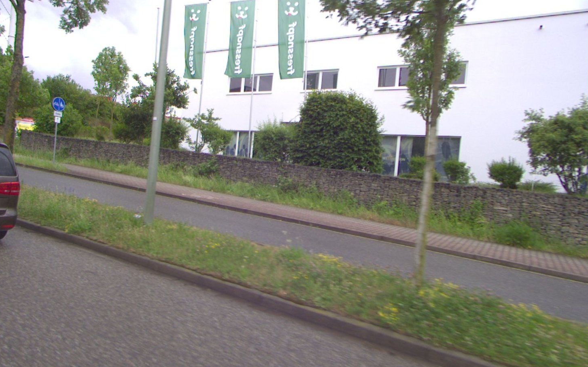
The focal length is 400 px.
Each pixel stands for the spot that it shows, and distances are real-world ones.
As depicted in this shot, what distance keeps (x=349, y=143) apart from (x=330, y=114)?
52.5 inches

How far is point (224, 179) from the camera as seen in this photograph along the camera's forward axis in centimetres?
1745

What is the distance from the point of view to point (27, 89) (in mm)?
28109

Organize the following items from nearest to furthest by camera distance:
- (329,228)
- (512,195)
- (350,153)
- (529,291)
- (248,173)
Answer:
(529,291), (329,228), (512,195), (350,153), (248,173)

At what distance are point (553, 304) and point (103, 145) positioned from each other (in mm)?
21917

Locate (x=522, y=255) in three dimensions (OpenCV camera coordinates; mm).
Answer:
(5322, 1622, 9696)

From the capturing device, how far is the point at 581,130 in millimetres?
11516

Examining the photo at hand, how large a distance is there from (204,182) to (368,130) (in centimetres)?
726

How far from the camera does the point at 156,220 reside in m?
7.81

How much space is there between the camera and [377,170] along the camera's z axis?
52.5 ft

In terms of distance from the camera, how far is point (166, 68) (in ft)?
24.7

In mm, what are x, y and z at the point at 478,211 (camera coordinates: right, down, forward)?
(5538, 802, 12433)

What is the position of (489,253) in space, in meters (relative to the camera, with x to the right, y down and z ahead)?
(4.44, 1.53, 9.44)

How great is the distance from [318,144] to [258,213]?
5.78m

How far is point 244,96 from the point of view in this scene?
93.9 feet

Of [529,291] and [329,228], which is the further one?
[329,228]

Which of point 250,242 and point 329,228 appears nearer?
point 250,242

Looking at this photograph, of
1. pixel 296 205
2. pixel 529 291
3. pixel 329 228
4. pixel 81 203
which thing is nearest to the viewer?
pixel 529 291

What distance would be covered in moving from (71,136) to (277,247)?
2523cm

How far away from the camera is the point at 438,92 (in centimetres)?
506

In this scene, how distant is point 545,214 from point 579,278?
165 inches

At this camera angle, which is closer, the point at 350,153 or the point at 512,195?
the point at 512,195

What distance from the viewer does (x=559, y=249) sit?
10798 millimetres
